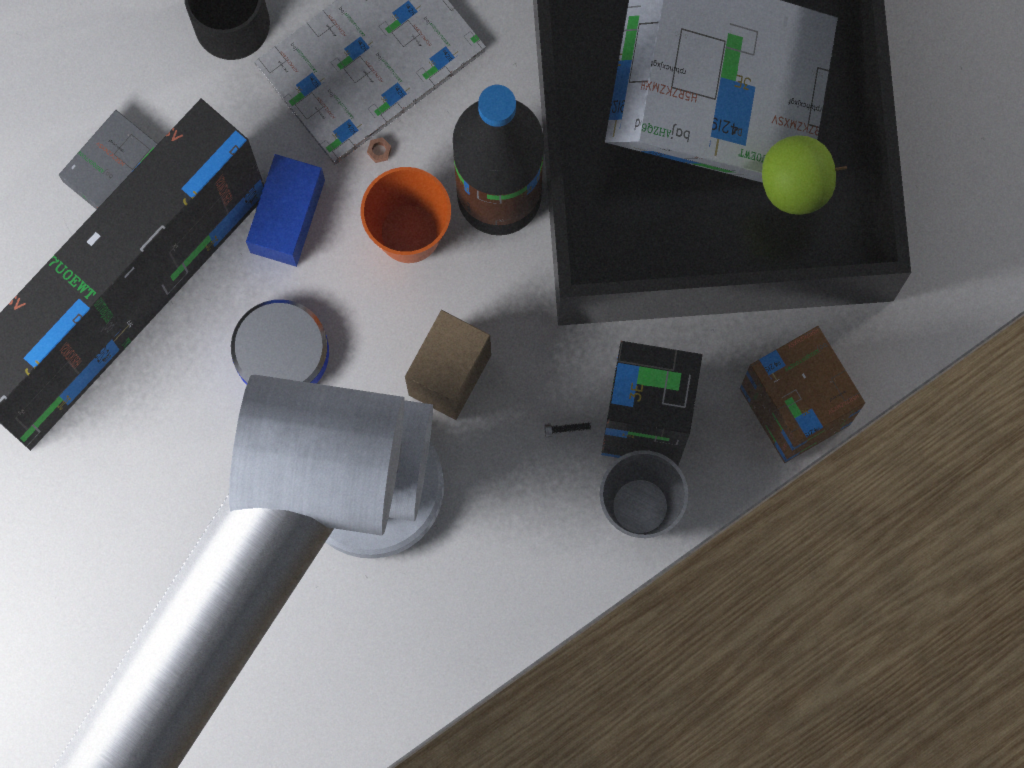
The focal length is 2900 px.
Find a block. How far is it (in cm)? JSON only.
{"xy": [285, 210], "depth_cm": 255.5}
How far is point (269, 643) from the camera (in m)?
2.534
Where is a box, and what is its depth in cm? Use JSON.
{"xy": [801, 394], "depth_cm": 245.2}
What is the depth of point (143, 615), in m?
2.539
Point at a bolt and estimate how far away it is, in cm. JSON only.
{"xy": [566, 428], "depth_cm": 255.8}
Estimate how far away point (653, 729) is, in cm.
337.3
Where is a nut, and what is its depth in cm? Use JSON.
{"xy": [382, 156], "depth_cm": 260.1}
